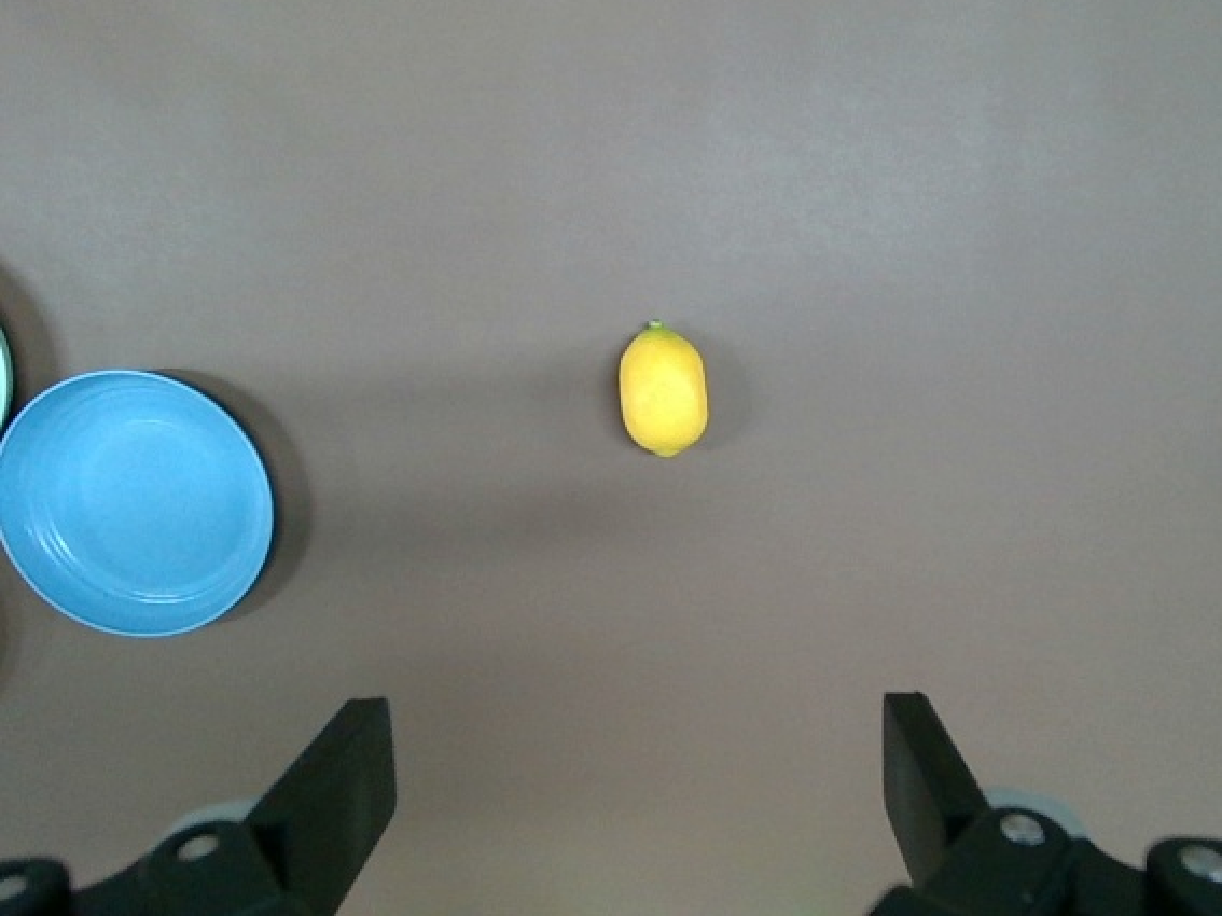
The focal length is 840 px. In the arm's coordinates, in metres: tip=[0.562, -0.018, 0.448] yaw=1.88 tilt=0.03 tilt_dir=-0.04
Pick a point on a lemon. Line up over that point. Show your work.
Lemon: at (662, 389)
Spot straight below the gripper: (679, 405)
Offset right in the image ≈ -0.010 m
Offset up in the image ≈ 0.011 m
Image right, in the arm's axes = (cos(yaw), sin(yaw)) = (cos(1.88), sin(1.88)) = (-0.304, 0.953)
Image up, in the arm's axes = (-sin(yaw), cos(yaw)) = (-0.953, -0.304)
Move = offset right × image right + offset up × image up = -0.010 × (-0.304, 0.953) + 0.011 × (-0.953, -0.304) = (-0.007, -0.013) m
Goal = tip + move = (0.562, -0.018) + (-0.007, -0.013) = (0.555, -0.031) m
Distance to move = √((-0.007)² + (-0.013)²) = 0.015 m
Lined up before the move (within 0.02 m)? 0.015 < 0.02, so yes
